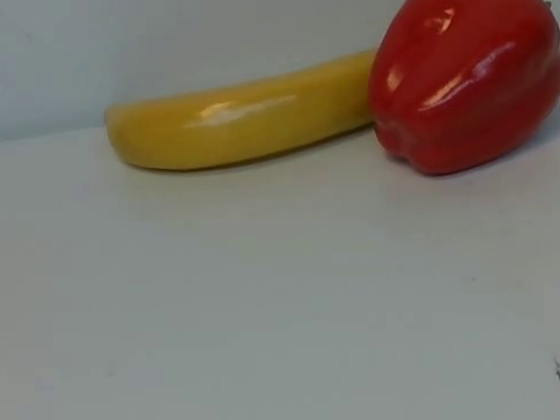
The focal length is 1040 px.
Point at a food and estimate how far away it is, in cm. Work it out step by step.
Position in the image: (468, 64)
Endpoints: (393, 19), (536, 129)
Apparent size = √((536 − 393)² + (129 − 19)²) = 180 px
Real size ≈ 7.9 cm
Depth = focal length × real size / apparent size = 1040 × 7.9 / 180 = 45.6 cm
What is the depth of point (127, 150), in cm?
50.8
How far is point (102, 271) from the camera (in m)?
0.45
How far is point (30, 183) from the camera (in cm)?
52.1
